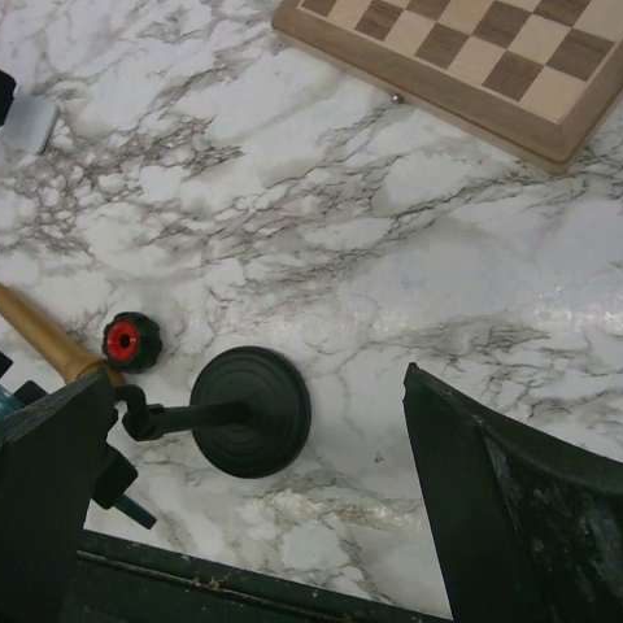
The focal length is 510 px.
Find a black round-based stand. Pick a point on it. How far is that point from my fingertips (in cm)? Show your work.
Where the fingertips would meet: at (256, 381), depth ≈ 14.9 cm
Black round-based stand: at (255, 377), depth ≈ 43.9 cm
Forward = object depth − fingertip depth = 43.9 − 14.9 = 29.0 cm
Right of the fingertips ≈ -1.3 cm
Down from the fingertips ≈ 3.4 cm
Total distance = √(forward² + right² + down²) = √(29.0² + (-1.3)² + 3.4²) = 29.2 cm
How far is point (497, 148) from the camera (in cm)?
38.8
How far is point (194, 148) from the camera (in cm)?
51.4
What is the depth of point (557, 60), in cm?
35.4
